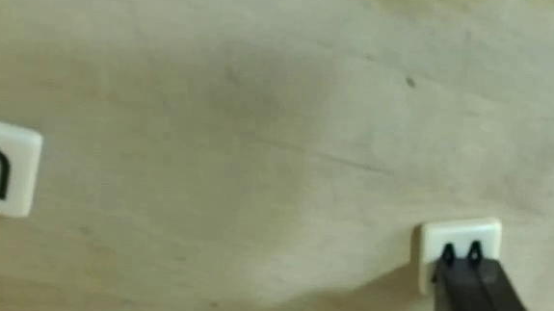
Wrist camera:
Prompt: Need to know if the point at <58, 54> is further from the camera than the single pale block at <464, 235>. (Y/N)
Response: N.

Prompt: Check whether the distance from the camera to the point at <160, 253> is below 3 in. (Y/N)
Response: N.

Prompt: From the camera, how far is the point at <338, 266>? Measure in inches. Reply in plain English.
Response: It's 6.5 in away.

